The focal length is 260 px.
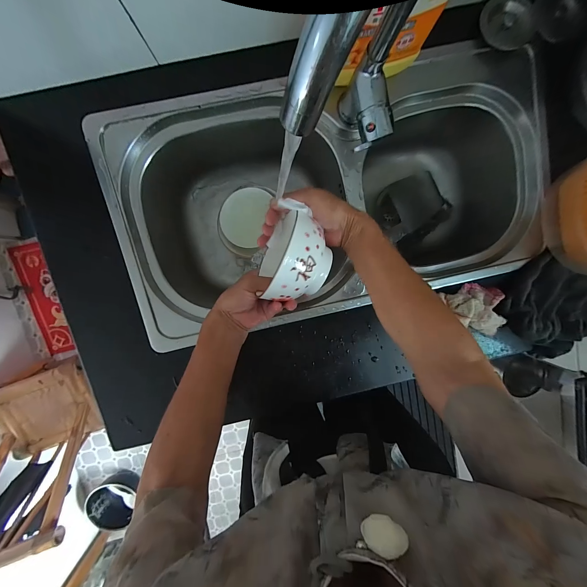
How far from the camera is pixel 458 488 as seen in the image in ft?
0.697

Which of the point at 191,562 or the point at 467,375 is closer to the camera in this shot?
the point at 191,562

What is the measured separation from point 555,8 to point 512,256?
0.380 metres

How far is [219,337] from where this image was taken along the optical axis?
361mm

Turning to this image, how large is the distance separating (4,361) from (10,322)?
0.166 metres

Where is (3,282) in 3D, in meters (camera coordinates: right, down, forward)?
(-1.362, -0.050, 1.224)

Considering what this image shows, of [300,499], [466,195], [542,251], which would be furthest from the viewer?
[466,195]

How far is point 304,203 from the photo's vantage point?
32.6 centimetres

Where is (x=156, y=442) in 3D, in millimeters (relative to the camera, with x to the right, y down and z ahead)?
(-161, 175, 306)

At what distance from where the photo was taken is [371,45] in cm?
29.8

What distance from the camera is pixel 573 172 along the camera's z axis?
0.413m

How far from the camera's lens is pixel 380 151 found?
2.036 feet

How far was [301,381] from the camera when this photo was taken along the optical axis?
0.472 m

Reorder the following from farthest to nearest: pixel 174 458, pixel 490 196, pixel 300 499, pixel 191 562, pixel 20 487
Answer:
pixel 20 487 > pixel 490 196 > pixel 174 458 > pixel 300 499 > pixel 191 562

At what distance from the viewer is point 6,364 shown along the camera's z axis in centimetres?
108.0

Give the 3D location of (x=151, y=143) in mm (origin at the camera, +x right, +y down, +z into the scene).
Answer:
(-222, -235, 407)

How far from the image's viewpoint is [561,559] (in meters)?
0.146

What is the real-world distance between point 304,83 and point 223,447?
152.6 cm

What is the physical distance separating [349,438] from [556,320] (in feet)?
1.350

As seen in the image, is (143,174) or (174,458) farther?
(143,174)

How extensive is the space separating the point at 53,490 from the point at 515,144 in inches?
55.64

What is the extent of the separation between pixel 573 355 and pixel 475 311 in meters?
0.569

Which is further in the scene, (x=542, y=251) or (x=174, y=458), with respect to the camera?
(x=542, y=251)
